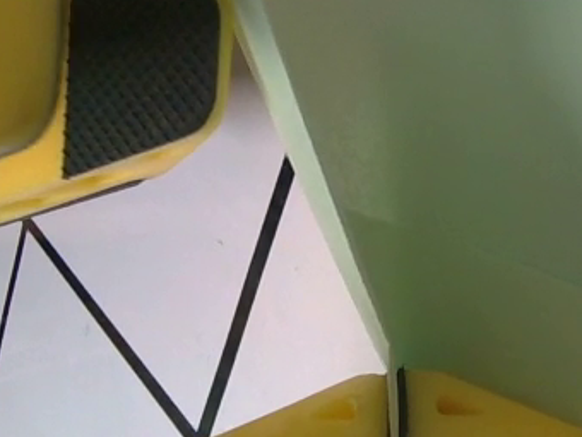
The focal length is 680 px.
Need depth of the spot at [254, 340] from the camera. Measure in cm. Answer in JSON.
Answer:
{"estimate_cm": 13.1}
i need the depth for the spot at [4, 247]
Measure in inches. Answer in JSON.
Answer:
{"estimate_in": 8.8}
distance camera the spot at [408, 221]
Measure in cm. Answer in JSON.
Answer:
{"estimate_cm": 10.0}
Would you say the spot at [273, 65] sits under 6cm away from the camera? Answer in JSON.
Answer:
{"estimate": false}
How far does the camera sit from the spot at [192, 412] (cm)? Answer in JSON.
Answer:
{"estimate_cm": 14.6}
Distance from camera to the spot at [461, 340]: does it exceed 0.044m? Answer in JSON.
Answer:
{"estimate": true}
